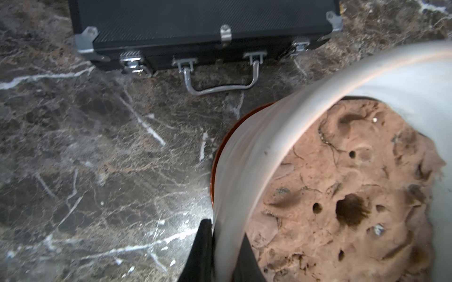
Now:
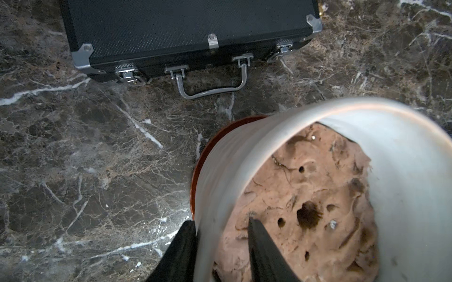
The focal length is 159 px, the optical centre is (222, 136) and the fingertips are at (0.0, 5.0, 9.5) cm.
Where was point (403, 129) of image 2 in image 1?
out of view
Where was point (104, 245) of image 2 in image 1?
[97, 245]
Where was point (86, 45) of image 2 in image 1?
[90, 29]
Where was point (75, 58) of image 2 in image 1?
[78, 42]
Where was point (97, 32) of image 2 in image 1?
[103, 17]
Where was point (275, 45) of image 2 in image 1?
[290, 42]
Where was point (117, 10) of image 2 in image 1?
out of view
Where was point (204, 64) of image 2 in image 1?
[214, 58]
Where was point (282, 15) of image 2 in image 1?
[301, 11]
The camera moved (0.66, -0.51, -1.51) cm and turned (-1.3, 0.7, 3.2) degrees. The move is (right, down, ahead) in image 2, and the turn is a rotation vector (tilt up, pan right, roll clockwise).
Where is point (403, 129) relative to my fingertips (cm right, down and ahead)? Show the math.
In image 1: out of view, so can't triangulate
Estimated depth: about 9.9 cm
Right of the camera = (x - centre x) * depth / focal length = (403 - 222) * 9.9 / 159 = 11.3 cm
Down from the camera = (y - centre y) * depth / focal length = (129 - 136) * 9.9 / 159 = -0.4 cm
From the fingertips = (right, down, depth) - fingertips = (11.3, -0.4, 9.9) - (0.0, 5.0, 9.5) = (11.3, -5.4, 0.4) cm
Would closing now pinch that exact spot? no
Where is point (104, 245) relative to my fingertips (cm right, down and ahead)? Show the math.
In image 1: (97, 245)
Lens distortion: small
Without the rotation = (97, 245) rotated by (1.3, -0.7, -3.2) degrees = (102, 248)
Disparity in y = 248 - 245 = 3 px, too small to triangulate
Estimated depth: about 22.7 cm
Right of the camera: about -16.8 cm
Down from the camera: about 14.6 cm
From the fingertips = (right, down, depth) - fingertips = (-16.8, 14.6, 22.7) - (0.0, 5.0, 9.5) = (-16.8, 9.6, 13.2) cm
Would closing now pinch that exact spot? no
